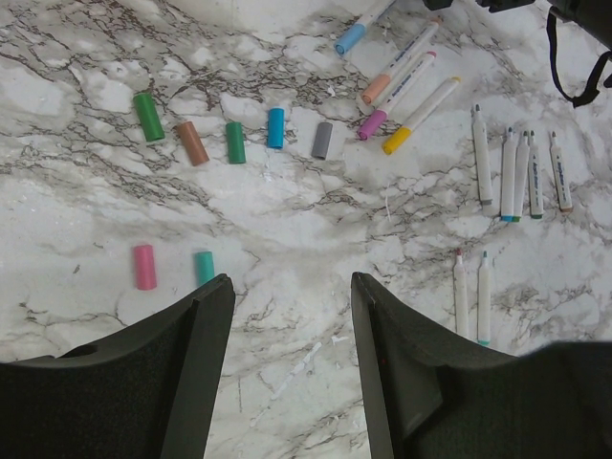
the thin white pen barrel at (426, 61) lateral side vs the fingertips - right
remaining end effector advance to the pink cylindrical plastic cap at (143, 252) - 7 centimetres
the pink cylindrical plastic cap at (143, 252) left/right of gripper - left
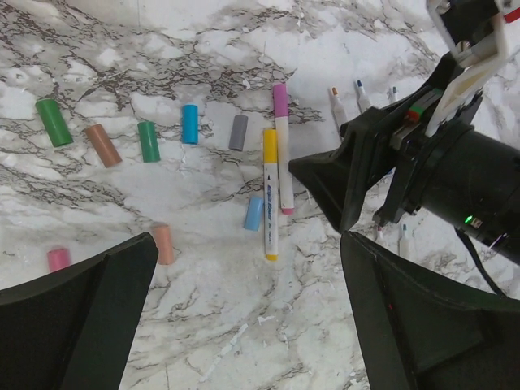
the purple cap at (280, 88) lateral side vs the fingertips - right
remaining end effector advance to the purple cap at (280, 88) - 18 centimetres
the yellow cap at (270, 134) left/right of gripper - right
